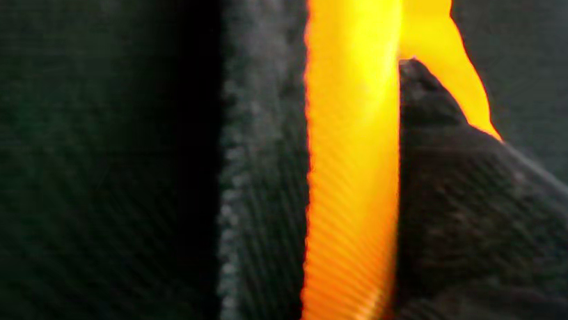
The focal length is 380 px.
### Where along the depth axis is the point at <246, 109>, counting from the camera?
69 mm

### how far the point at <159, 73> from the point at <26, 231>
36 mm

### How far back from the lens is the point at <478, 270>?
82 mm

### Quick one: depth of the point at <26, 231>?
64 mm

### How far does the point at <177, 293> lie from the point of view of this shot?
73 mm

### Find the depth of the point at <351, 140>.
80 mm

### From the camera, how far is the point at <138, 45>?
68 mm

